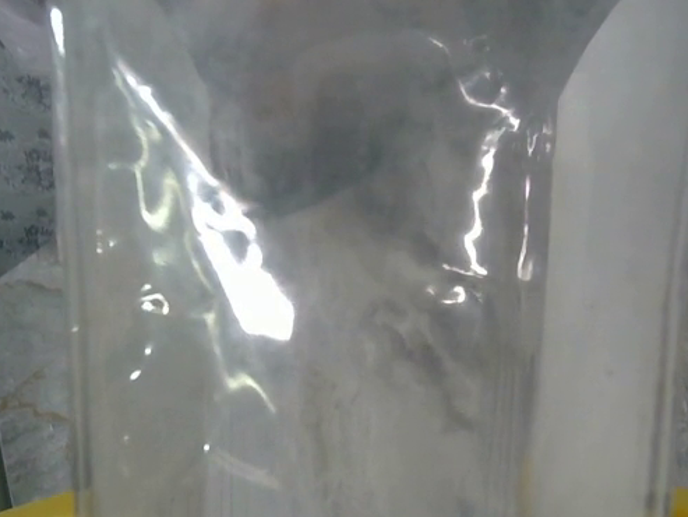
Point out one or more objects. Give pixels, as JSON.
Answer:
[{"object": "small clear plastic bottle", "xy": [356, 288]}]

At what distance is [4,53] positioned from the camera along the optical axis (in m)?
0.485

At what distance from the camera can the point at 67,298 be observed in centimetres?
44.9

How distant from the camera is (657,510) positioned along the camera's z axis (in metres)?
0.070

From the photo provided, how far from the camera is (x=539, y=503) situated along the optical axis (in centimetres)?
7.4

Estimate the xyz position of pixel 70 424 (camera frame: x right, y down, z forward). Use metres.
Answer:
(-0.193, 0.117, 0.379)

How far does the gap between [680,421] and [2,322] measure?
522mm

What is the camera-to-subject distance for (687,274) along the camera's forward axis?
0.999 feet

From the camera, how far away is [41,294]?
48.7 cm

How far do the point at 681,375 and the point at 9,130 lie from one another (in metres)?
0.579

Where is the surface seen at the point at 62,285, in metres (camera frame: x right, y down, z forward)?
(-0.250, 0.024, 0.479)

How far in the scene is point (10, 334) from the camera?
46.8 centimetres

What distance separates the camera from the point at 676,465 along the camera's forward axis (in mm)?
252
